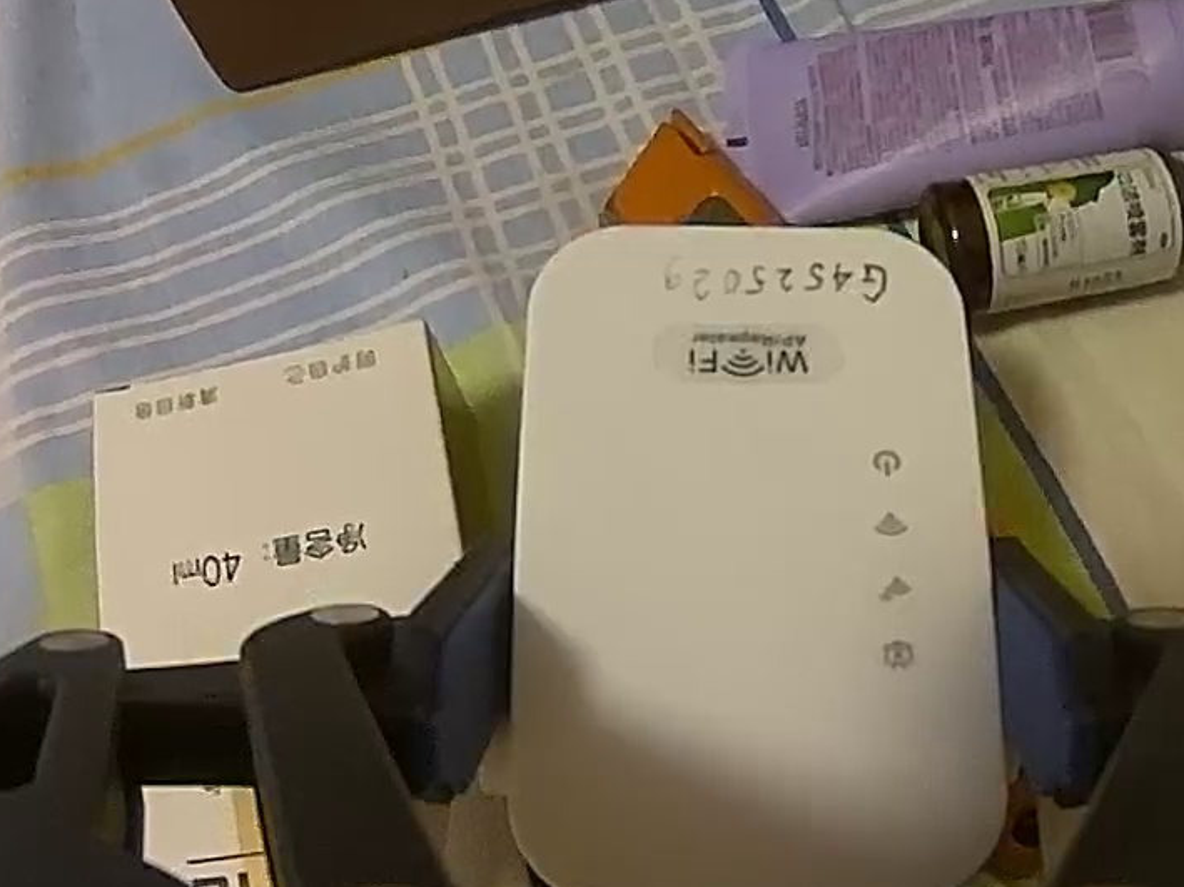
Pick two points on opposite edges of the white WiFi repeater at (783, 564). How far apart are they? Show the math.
Actual size ≈ 5.4 cm
Edge pixels: (515, 564), (987, 564)
Size in the image = 987 - 515 = 472 px
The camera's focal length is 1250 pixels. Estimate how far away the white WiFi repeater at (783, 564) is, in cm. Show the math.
Depth = focal length * actual size / size in the image = 1250 * 5.4 / 472 = 14.3 cm
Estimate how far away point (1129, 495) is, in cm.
20.4
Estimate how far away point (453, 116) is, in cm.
25.2
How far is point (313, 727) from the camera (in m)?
0.081
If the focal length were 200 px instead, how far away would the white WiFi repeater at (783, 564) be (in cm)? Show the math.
Depth = focal length * actual size / size in the image = 200 * 5.4 / 472 = 2.3 cm
